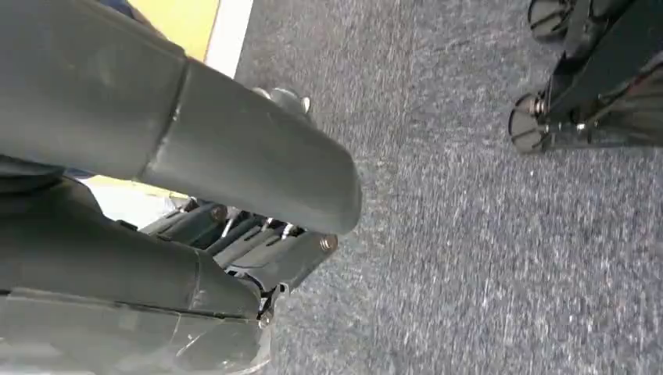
The spot at (521,158) is how far from the spot at (636,153), in meters?
about 0.160 m
Does the spot at (636,153) or the spot at (521,158) sit farther from the camera?
the spot at (521,158)
